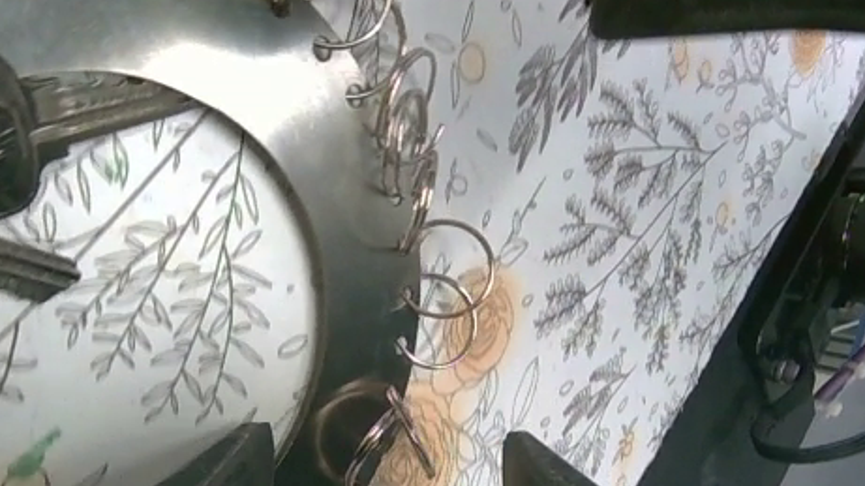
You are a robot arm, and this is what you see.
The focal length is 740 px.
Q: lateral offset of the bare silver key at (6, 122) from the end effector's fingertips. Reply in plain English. Roughly 56 mm to the left for the bare silver key at (6, 122).
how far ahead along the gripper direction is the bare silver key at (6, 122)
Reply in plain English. Roughly 14 mm.
